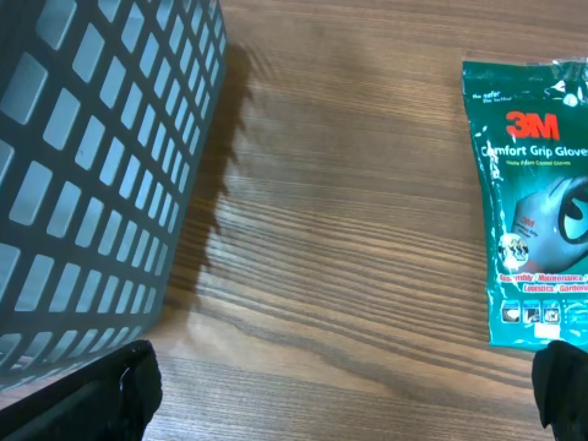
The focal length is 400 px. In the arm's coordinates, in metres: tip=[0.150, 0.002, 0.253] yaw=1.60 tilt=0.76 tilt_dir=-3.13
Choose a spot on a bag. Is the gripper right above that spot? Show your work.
Bag: at (560, 299)
Going straight down, the gripper lands at: (347, 350)
Error right in the picture ~ 0.186 m
Error up in the picture ~ 0.045 m
Picture right, in the arm's axes = (cos(yaw), sin(yaw)) = (cos(1.60), sin(1.60)) = (-0.029, 1.000)
Picture up, in the arm's axes = (-sin(yaw), cos(yaw)) = (-1.000, -0.029)
Move = error right * picture right + error up * picture up = 0.186 * (-0.029, 1.000) + 0.045 * (-1.000, -0.029) = (-0.050, 0.185) m
New position = tip + move = (0.150, 0.002) + (-0.050, 0.185) = (0.100, 0.187) m
Length of the move = sqrt((-0.050)**2 + 0.185**2) = 0.192 m
Lined up (within 0.02 m)? 0.192 >= 0.02, so no
